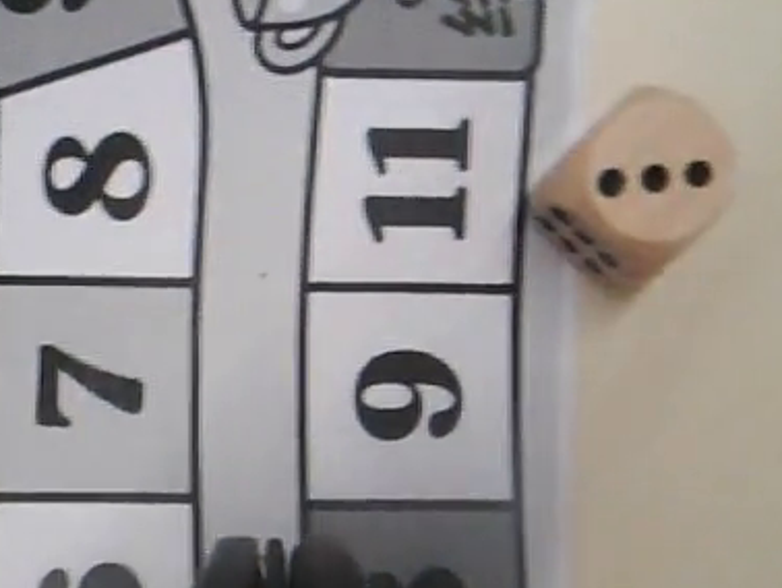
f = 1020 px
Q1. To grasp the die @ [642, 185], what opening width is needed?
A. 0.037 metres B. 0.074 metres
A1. A. 0.037 metres

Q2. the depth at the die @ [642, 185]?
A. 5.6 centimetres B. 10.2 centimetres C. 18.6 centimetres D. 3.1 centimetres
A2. C. 18.6 centimetres

